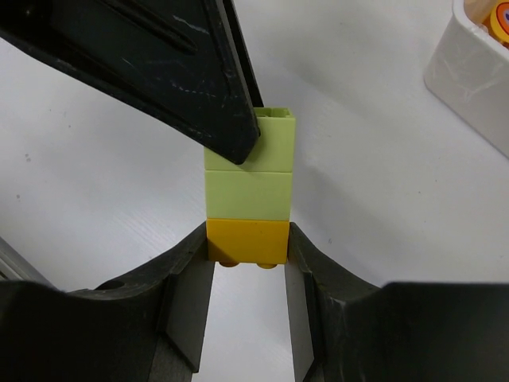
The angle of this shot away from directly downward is 12°.
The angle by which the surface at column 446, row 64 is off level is 85°.
